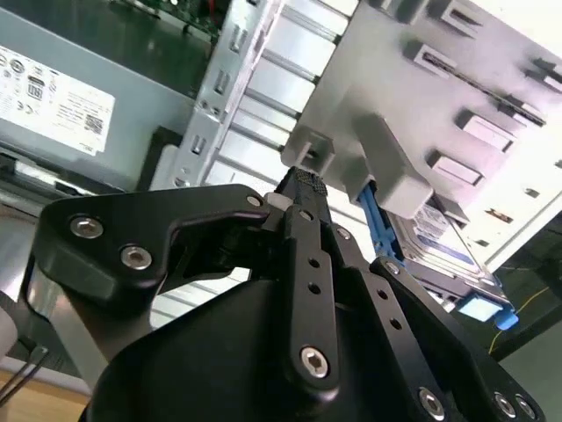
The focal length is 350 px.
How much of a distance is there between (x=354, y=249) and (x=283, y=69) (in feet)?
0.827

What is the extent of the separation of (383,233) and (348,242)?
165 millimetres

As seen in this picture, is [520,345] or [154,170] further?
[520,345]

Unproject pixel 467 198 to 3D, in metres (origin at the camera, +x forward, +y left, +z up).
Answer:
(0.384, -0.209, 0.011)

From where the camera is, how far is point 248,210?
0.358 feet

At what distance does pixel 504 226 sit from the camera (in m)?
0.414

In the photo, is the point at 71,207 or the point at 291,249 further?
the point at 291,249

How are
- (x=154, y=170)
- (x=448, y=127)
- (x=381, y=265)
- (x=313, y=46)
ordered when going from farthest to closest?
(x=448, y=127) > (x=313, y=46) > (x=154, y=170) > (x=381, y=265)

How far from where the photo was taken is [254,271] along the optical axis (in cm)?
11.6

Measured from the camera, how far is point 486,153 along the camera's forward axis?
35.6 centimetres

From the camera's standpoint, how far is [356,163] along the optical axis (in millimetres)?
369

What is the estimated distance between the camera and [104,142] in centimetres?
21.0

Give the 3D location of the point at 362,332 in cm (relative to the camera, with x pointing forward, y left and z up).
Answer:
(8.9, -2.1, -3.2)

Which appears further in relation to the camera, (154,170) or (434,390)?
(154,170)

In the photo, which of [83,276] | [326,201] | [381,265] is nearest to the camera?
[83,276]

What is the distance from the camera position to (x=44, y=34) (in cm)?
18.0

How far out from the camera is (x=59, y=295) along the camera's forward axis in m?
0.071

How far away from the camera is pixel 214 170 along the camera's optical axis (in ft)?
1.276

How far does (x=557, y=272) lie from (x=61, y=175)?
5.642 feet

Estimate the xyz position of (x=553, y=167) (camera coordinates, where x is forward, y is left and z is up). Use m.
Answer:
(0.373, -0.297, 0.044)

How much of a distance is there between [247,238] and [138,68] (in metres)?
0.141

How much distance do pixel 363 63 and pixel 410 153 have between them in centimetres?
10.5
